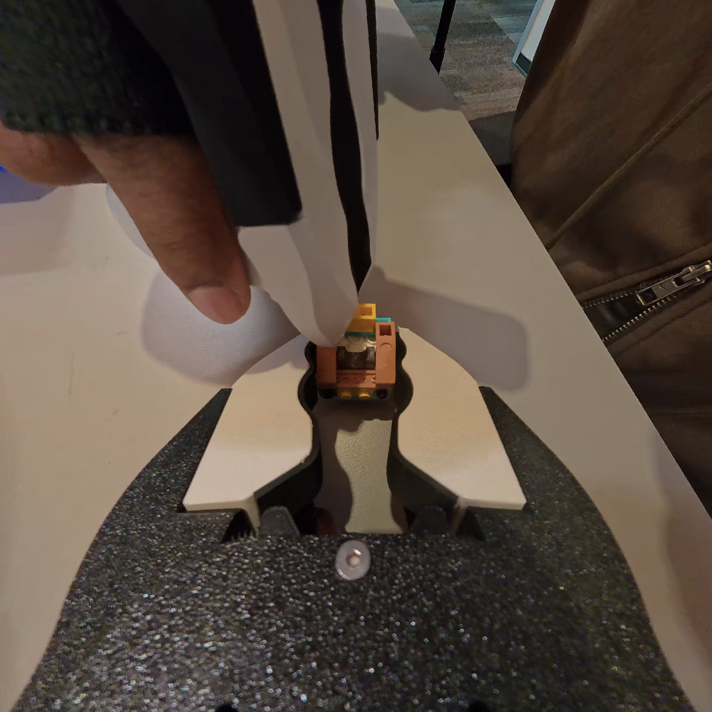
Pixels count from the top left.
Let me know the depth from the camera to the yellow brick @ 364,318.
122 mm
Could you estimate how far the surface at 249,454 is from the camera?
72 mm
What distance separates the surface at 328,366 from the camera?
120 mm
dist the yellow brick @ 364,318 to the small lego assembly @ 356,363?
20 mm
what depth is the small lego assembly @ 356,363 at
127 mm
